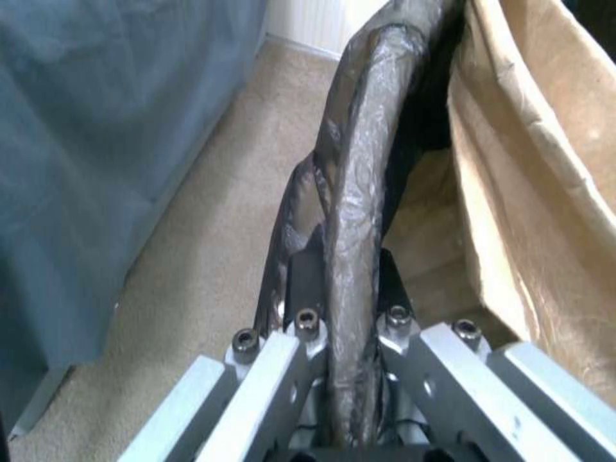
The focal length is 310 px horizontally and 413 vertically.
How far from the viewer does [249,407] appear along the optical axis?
73 mm

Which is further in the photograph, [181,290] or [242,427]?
[181,290]

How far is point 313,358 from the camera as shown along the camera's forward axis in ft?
0.314

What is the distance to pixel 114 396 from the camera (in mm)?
327

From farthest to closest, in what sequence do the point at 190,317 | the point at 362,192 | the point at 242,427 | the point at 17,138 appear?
the point at 190,317
the point at 17,138
the point at 362,192
the point at 242,427

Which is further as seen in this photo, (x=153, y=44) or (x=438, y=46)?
(x=153, y=44)

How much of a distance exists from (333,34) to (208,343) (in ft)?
2.072

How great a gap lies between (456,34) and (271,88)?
1.829 ft

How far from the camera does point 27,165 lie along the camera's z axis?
6.20 inches

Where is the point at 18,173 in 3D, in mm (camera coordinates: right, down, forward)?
(-142, -23, 154)

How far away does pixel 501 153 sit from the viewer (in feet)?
0.424

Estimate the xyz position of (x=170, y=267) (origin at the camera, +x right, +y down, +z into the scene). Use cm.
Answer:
(-17.8, 3.2, 41.1)

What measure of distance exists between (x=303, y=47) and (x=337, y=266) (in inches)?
29.25

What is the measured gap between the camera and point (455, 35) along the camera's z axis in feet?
0.438

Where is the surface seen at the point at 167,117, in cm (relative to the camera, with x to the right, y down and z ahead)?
(-11.9, -7.5, 26.9)

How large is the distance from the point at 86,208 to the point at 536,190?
241 millimetres

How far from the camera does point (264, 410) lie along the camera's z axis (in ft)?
0.236

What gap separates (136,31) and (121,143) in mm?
58

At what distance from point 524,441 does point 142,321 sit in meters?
0.392

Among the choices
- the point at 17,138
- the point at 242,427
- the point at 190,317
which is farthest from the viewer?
the point at 190,317

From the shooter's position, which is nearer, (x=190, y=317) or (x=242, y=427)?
(x=242, y=427)

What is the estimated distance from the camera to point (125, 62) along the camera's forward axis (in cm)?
21.0

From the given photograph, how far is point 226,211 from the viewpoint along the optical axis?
1.546 feet
